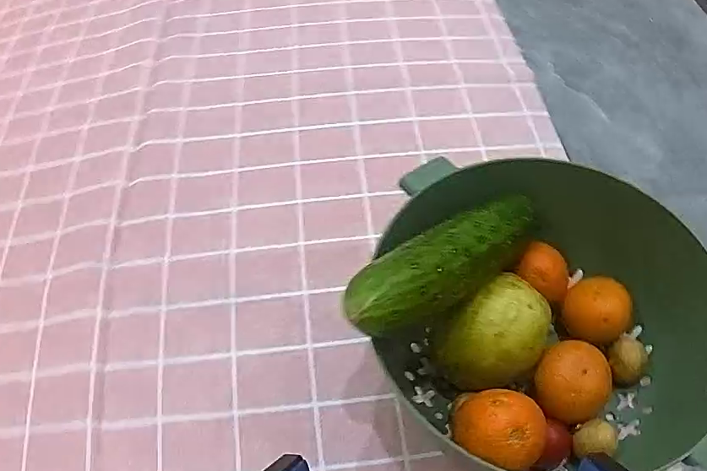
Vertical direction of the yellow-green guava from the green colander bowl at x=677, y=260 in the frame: down
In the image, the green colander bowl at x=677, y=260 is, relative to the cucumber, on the right.
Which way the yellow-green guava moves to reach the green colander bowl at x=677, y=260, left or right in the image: right.
